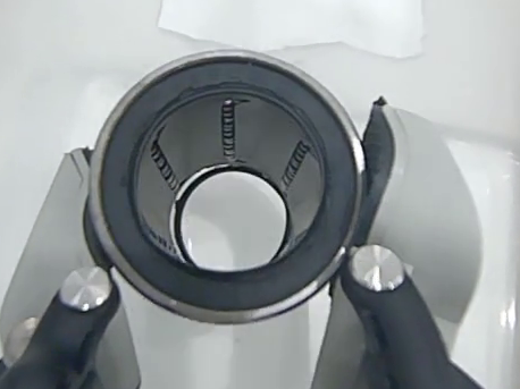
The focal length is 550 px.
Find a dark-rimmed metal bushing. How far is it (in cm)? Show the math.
Location: (326, 193)
Edge pixels: (89, 180), (361, 194)
Size in pixels = √((361 − 89)² + (194 − 180)²) = 272 px
True size ≈ 5.1 cm
Distance = focal length × true size ÷ size in pixels = 550 × 5.1 ÷ 272 = 10.3 cm
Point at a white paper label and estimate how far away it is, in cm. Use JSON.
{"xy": [290, 7], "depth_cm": 15.5}
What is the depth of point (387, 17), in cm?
15.1
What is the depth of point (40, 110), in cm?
20.5
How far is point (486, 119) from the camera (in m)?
0.197
